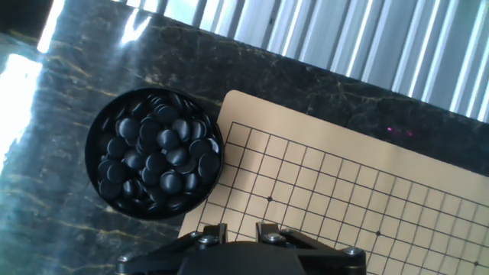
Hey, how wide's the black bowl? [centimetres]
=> 12.8 cm
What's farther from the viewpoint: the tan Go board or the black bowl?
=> The tan Go board
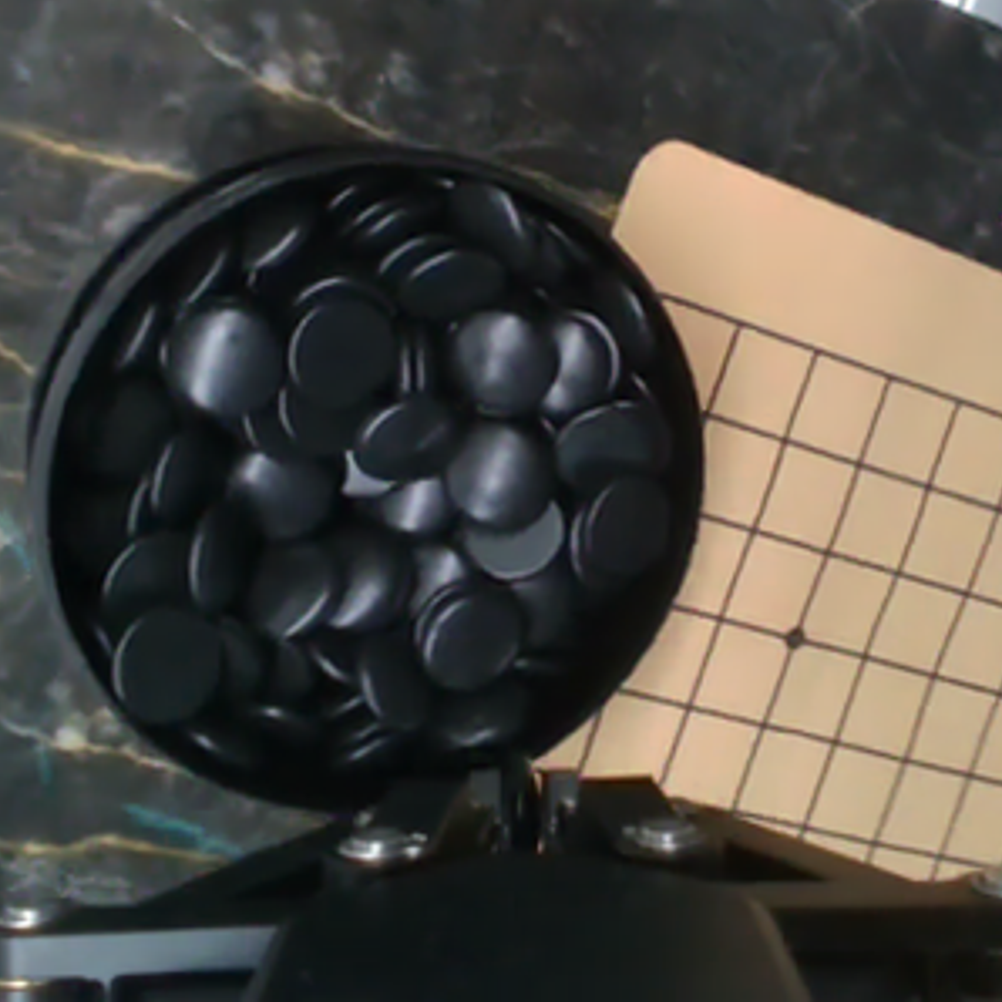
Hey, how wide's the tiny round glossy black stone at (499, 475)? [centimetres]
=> 2.2 cm
